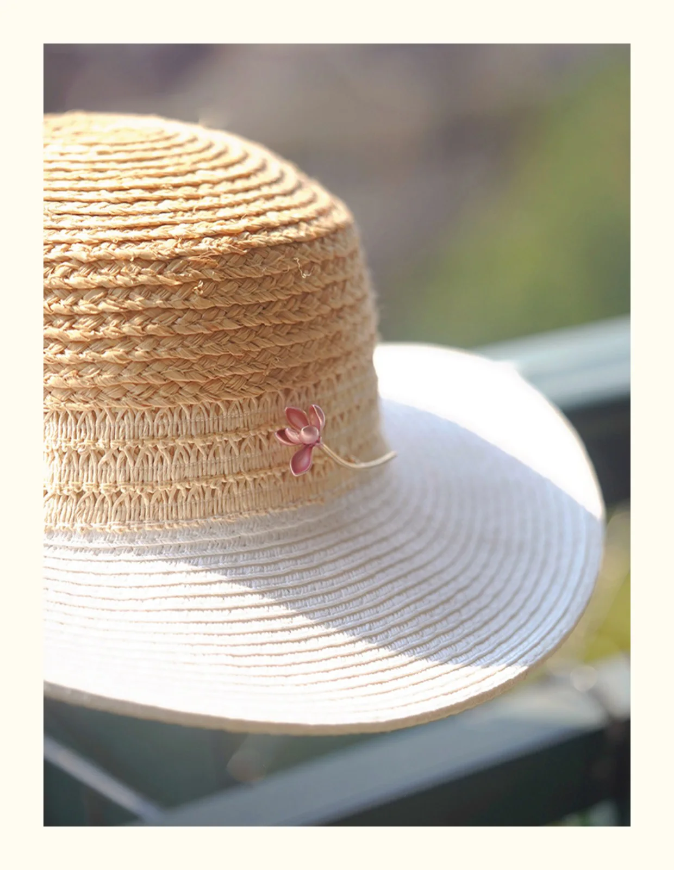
How far is the hat brim at (348,576) from me, looking through this camera? [cm] Roughly is fine. Just the number. -> 50
Tell me how far into the scene the braided raffia crown at (194,325) sits, measured from the camera. [cm] Roughly is fine. Just the number. -> 46
